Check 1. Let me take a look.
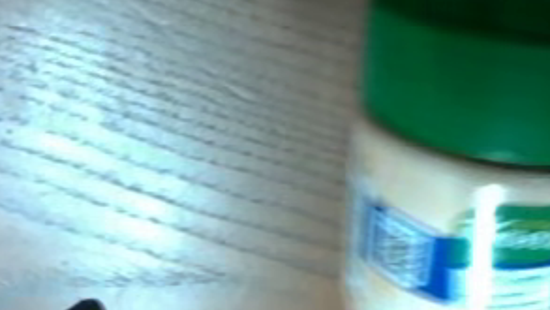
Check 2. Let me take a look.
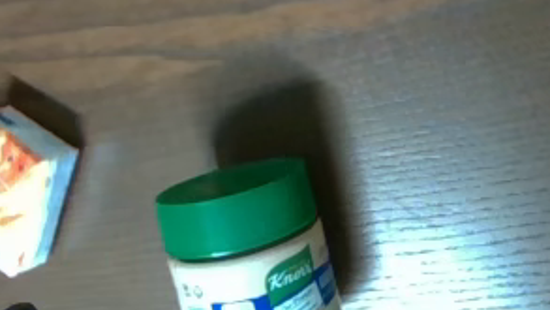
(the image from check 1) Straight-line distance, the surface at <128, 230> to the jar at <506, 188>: 12.0 cm.
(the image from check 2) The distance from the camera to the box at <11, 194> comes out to 31.6 cm.
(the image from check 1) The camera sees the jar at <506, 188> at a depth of 11.2 cm.
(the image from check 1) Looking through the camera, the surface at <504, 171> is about 11.2 cm away.
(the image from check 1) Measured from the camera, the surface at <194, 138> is 17.8 cm away.
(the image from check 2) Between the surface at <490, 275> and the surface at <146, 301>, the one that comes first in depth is the surface at <490, 275>.
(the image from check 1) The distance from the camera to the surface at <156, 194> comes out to 18.6 cm.
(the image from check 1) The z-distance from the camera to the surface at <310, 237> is 19.5 cm.
